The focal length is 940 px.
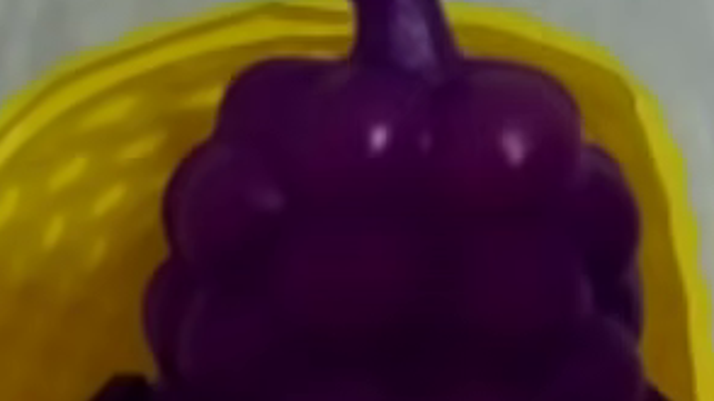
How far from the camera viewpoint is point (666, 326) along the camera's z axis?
0.23m

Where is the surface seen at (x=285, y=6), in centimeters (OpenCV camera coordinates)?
(-1.9, -5.3, 25.1)

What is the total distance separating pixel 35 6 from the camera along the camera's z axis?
1.260ft

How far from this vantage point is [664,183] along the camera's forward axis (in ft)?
0.76

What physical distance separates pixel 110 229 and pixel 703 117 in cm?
21.7

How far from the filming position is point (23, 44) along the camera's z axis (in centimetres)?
37.9

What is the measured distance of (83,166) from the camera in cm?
26.5

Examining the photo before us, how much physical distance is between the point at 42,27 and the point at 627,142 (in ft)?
0.84

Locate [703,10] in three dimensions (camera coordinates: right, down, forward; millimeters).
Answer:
(137, -74, 349)

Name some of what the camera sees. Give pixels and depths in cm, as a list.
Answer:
- open yellow basket (18, 275): 25.2 cm

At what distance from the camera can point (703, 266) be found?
1.058ft

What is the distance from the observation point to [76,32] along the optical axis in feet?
1.24

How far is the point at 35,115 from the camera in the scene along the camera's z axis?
254 mm
